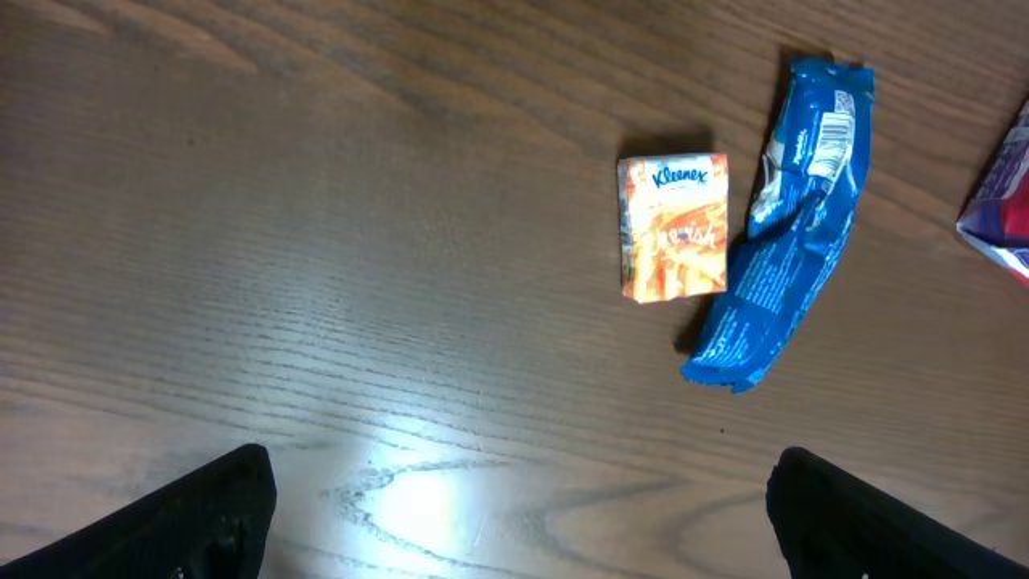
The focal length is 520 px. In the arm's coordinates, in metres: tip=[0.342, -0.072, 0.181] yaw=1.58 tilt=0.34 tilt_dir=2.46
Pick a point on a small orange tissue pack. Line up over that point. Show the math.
Small orange tissue pack: at (672, 187)
Going straight down, the gripper lands at: (438, 284)
Error right in the picture ≈ 0.114 m
Error up in the picture ≈ 0.052 m
Picture right, in the arm's axes = (cos(yaw), sin(yaw)) = (cos(1.58), sin(1.58)) = (-0.009, 1.000)
Picture up, in the arm's axes = (-sin(yaw), cos(yaw)) = (-1.000, -0.009)
Move = error right × picture right + error up × picture up = 0.114 × (-0.009, 1.000) + 0.052 × (-1.000, -0.009) = (-0.053, 0.114) m
Target = tip + move = (0.342, -0.072) + (-0.053, 0.114) = (0.289, 0.042) m
Distance to move = √((-0.053)² + 0.114²) = 0.126 m
Lined up already (within 0.02 m)? 0.126 ≥ 0.02, so no
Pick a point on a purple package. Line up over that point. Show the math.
Purple package: at (994, 217)
Going straight down, the gripper lands at: (438, 284)
Error right in the picture ≈ 0.339 m
Error up in the picture ≈ 0.035 m
Picture right, in the arm's axes = (cos(yaw), sin(yaw)) = (cos(1.58), sin(1.58)) = (-0.009, 1.000)
Picture up, in the arm's axes = (-sin(yaw), cos(yaw)) = (-1.000, -0.009)
Move = error right × picture right + error up × picture up = 0.339 × (-0.009, 1.000) + 0.035 × (-1.000, -0.009) = (-0.038, 0.339) m
Target = tip + move = (0.342, -0.072) + (-0.038, 0.339) = (0.304, 0.267) m
Distance to move = √((-0.038)² + 0.339²) = 0.341 m
Lined up already (within 0.02 m)? 0.341 ≥ 0.02, so no
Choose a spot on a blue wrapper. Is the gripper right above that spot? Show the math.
Blue wrapper: at (820, 145)
Going straight down, the gripper lands at: (438, 284)
Error right in the picture ≈ 0.198 m
Error up in the picture ≈ 0.074 m
Picture right, in the arm's axes = (cos(yaw), sin(yaw)) = (cos(1.58), sin(1.58)) = (-0.009, 1.000)
Picture up, in the arm's axes = (-sin(yaw), cos(yaw)) = (-1.000, -0.009)
Move = error right × picture right + error up × picture up = 0.198 × (-0.009, 1.000) + 0.074 × (-1.000, -0.009) = (-0.076, 0.197) m
Target = tip + move = (0.342, -0.072) + (-0.076, 0.197) = (0.266, 0.125) m
Distance to move = √((-0.076)² + 0.197²) = 0.211 m
Lined up (within 0.02 m)? 0.211 ≥ 0.02, so no
